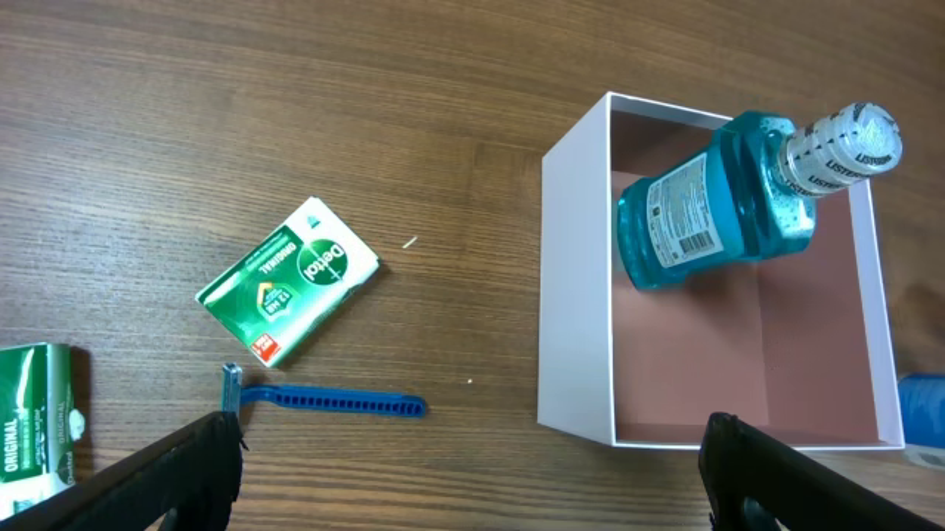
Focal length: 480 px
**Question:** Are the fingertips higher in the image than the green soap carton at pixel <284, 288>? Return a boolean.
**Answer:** False.

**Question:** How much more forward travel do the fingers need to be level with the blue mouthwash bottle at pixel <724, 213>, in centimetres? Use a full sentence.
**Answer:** The along-axis distance from the fingertips to the blue mouthwash bottle at pixel <724, 213> works out to 17.1 centimetres.

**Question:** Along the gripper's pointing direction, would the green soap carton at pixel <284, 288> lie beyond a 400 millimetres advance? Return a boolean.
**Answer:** false

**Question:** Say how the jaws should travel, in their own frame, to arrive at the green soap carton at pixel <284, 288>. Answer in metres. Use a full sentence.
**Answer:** Measured from the fingertips in the gripper frame, the green soap carton at pixel <284, 288> lies 0.104 metres to the left, 0.055 metres down and 0.162 metres forward.

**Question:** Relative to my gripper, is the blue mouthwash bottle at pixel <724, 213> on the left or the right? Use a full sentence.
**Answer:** The side of the gripper that the blue mouthwash bottle at pixel <724, 213> is on is the right.

